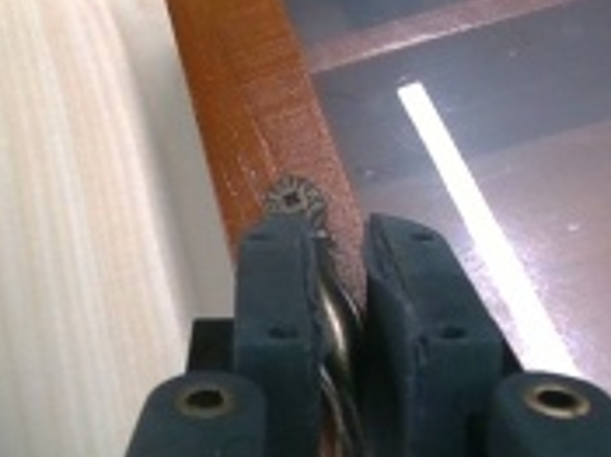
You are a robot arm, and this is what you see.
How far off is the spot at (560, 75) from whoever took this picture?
I'd estimate 197 millimetres.
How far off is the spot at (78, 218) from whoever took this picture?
I'd estimate 204 millimetres.
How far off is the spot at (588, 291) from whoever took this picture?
I'd estimate 173 millimetres.
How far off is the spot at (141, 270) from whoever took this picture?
I'd estimate 195 millimetres.
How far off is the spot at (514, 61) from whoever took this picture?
I'd estimate 199 millimetres.
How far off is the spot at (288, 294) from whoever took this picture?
I'd estimate 86 millimetres.
